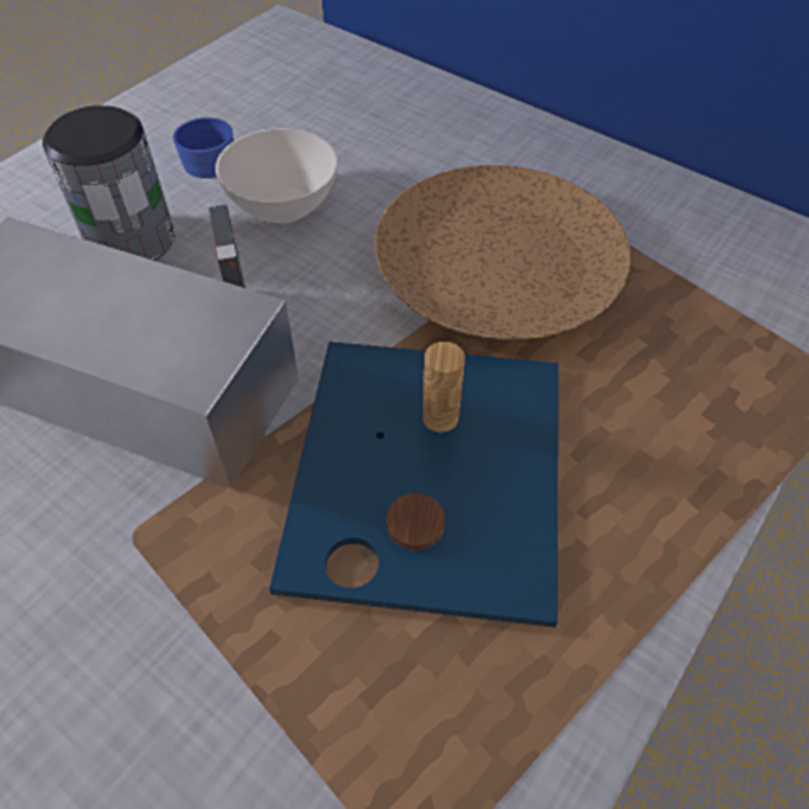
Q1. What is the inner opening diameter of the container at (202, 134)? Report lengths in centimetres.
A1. 5 cm

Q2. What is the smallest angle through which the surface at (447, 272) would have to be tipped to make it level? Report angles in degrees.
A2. 0 degrees

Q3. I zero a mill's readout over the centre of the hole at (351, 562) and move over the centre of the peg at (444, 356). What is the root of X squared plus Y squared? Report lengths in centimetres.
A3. 12 cm

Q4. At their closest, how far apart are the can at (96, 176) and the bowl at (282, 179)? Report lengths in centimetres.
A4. 5 cm

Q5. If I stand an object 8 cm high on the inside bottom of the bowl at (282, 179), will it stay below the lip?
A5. No

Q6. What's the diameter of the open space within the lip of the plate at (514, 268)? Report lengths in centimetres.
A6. 21 cm

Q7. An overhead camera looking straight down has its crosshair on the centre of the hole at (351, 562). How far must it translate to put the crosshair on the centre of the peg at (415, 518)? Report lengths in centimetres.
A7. 5 cm

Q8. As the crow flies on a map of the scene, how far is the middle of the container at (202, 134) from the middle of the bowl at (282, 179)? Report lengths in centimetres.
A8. 10 cm

